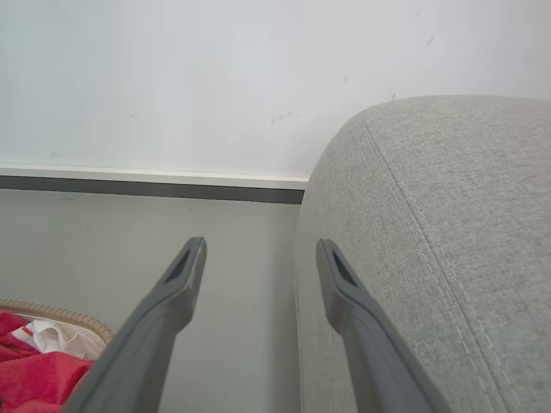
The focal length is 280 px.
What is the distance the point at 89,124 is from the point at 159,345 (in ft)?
2.039

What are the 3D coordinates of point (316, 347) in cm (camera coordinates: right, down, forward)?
(3.2, 11.0, 21.0)

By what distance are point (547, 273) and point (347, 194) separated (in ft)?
0.429

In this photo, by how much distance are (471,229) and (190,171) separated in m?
0.564

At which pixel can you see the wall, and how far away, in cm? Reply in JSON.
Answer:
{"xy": [185, 85], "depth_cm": 50.5}

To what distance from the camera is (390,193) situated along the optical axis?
7.54 inches

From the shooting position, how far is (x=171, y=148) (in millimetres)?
584

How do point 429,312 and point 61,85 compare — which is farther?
point 61,85

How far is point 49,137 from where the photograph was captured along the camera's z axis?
56.2 cm

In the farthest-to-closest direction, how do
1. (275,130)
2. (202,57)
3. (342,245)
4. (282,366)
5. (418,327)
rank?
(275,130)
(202,57)
(282,366)
(342,245)
(418,327)

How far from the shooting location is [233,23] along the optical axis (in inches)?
17.66

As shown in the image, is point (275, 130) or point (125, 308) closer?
point (125, 308)

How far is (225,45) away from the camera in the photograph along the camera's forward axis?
0.467 meters

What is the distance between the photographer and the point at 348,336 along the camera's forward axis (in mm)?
75

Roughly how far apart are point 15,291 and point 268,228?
47.4cm

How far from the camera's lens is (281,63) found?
48.6cm

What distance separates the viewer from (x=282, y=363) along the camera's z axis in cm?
39.8

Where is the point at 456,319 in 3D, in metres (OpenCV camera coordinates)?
(0.080, 0.050, 0.120)
